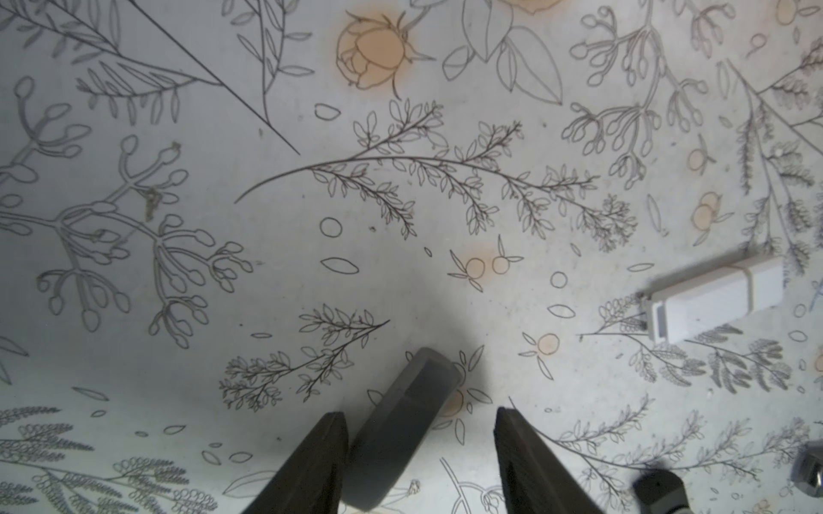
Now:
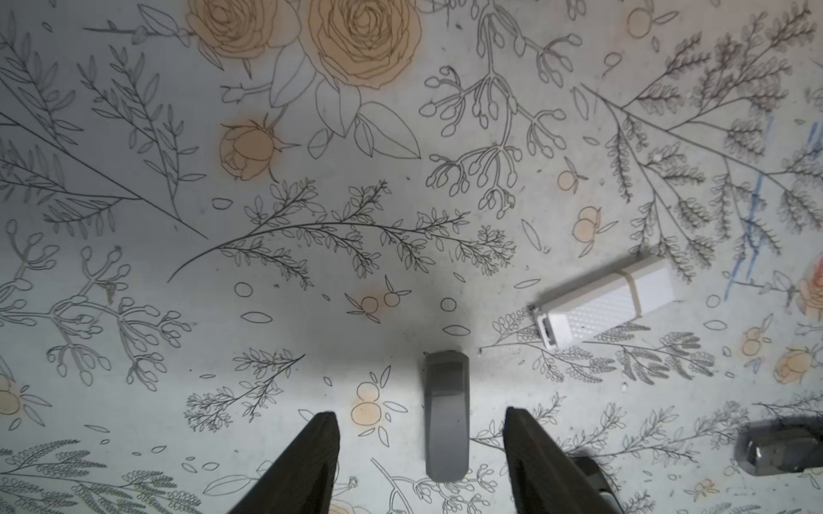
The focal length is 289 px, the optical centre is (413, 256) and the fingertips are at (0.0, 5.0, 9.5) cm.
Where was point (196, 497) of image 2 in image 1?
[213, 499]
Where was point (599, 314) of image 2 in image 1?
[714, 308]
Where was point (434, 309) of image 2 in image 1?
[543, 282]
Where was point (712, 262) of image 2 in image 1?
[806, 270]
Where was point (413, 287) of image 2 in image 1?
[526, 254]
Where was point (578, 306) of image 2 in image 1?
[698, 296]
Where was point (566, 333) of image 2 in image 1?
[681, 325]
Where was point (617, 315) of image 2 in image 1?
[730, 311]
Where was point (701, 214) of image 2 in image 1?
[804, 218]
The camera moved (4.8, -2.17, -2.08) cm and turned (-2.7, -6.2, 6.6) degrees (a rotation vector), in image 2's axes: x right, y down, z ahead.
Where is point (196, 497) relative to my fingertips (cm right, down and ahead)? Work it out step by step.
Match in image 1: (213, 499)
Lens distortion: small
Without the rotation = (213, 499) rotated by (2.7, 6.2, -6.6) degrees = (287, 481)
Shift in x = 287 − 196 = 91 px
Pixels from centre = 287 − 413 = -126 px
Depth = (focal length × move right − pixels from centre × move ahead) ÷ shift = (289 × 4.8 − (-126) × (-2.08)) ÷ 91 = (1387.2 − 262.08) ÷ 91 = 1125.12 ÷ 91 = 12.4 cm
Right of the camera ≈ -9.3 cm
Down from the camera ≈ 9.7 cm
Offset = (right, down, depth) − fingertips = (-9.3, 9.7, 12.4) − (0.0, 5.0, 9.5) = (-9.3, 4.7, 2.9) cm
Between the fingers? no
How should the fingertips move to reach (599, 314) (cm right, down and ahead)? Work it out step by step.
Match in image 1: (714, 308)
Lens distortion: small
Without the rotation = (714, 308) rotated by (2.7, 6.2, -6.6) degrees = (790, 259)
Shift in x = 790 − 599 = 191 px
Pixels from centre = 790 − 413 = 377 px
Depth = (focal length × move right − pixels from centre × move ahead) ÷ shift = (289 × 4.8 − 377 × (-2.08)) ÷ 191 = (1387.2 − (-784.16)) ÷ 191 = 2171.36 ÷ 191 = 11.4 cm
Right of the camera = (x − centre x) × depth ÷ focal length = (599 − 413) × 11.4 ÷ 289 = 7.3 cm
Down from the camera = (y − centre y) × depth ÷ focal length = (314 − 256) × 11.4 ÷ 289 = 2.3 cm
Offset = (right, down, depth) − fingertips = (7.3, 2.3, 11.4) − (0.0, 5.0, 9.5) = (7.3, -2.7, 1.9) cm
Between the fingers? no
